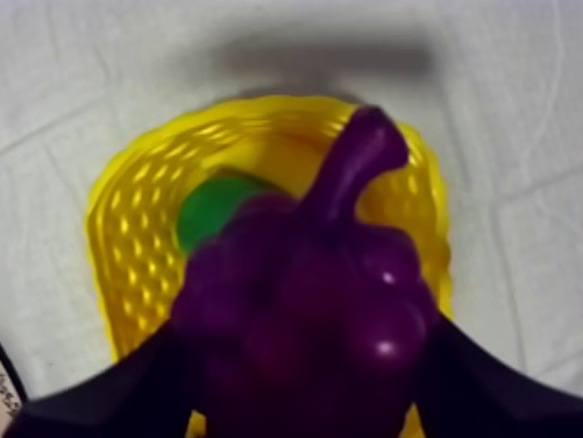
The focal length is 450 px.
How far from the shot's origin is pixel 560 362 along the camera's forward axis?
1.077 ft

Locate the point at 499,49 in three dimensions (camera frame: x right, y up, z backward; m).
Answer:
(0.152, 0.126, -0.292)

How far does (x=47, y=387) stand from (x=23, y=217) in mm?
150

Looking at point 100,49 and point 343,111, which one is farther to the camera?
point 100,49

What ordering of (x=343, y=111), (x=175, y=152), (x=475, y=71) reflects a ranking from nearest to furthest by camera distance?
(x=343, y=111) < (x=175, y=152) < (x=475, y=71)

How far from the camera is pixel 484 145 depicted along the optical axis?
0.996ft

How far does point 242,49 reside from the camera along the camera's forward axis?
11.70 inches

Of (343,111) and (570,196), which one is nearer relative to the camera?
(343,111)

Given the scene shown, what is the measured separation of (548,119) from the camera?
299 millimetres

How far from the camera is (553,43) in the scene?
289mm

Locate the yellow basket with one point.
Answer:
(140, 186)

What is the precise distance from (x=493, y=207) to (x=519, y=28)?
0.140 meters

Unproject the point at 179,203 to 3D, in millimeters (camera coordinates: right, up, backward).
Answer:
(-68, 10, -271)

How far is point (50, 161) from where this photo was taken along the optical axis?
310 millimetres

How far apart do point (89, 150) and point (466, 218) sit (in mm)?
281

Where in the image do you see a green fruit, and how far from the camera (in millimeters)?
(210,207), 254 millimeters

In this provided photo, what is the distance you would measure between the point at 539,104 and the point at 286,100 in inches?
8.45

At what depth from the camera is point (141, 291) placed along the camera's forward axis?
9.77 inches

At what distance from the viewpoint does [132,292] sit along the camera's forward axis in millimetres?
239
